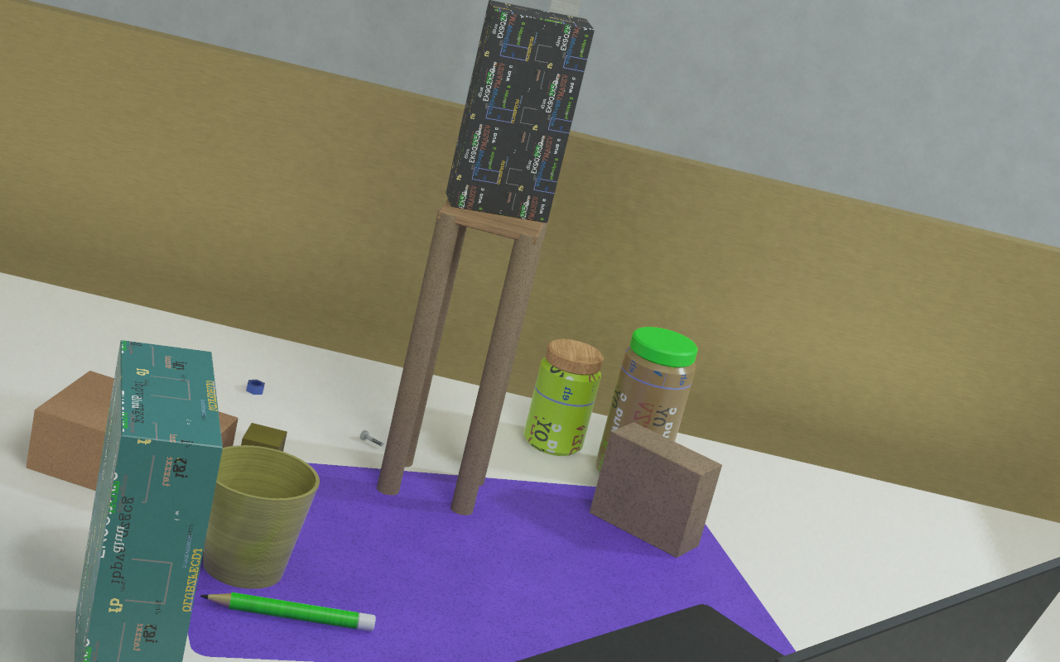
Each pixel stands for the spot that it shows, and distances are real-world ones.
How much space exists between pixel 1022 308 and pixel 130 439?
112.4cm

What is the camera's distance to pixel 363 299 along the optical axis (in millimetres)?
2036

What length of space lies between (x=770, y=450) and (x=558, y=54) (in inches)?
25.97

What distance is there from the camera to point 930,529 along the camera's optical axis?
1.887 meters

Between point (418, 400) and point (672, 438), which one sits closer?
point (418, 400)

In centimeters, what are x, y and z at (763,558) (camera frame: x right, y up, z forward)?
(21.5, -20.9, 173.9)

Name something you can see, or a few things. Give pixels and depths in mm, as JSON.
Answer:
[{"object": "cup", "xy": [254, 523], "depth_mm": 1444}]

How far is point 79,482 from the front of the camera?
156.7cm

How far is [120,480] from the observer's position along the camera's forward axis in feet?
3.906

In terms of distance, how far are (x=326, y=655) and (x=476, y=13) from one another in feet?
10.278

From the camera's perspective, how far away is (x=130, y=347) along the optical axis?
4.286 feet

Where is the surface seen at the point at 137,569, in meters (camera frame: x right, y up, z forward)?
(-0.253, -0.154, 1.218)

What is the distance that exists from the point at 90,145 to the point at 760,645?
910mm

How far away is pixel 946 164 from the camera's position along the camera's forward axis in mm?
4086

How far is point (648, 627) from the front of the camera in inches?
60.64

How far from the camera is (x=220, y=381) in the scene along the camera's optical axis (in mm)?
1826

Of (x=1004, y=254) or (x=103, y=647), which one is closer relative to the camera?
(x=103, y=647)

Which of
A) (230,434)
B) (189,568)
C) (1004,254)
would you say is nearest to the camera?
(189,568)
